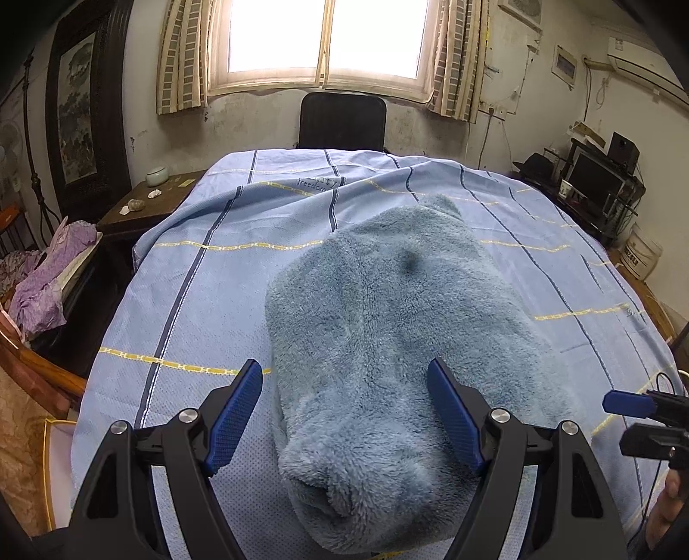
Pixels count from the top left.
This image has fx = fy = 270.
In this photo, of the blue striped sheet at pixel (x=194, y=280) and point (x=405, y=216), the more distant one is the blue striped sheet at pixel (x=194, y=280).
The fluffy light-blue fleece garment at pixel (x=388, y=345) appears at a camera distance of 0.126 metres.
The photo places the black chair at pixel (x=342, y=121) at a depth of 1.107 metres.
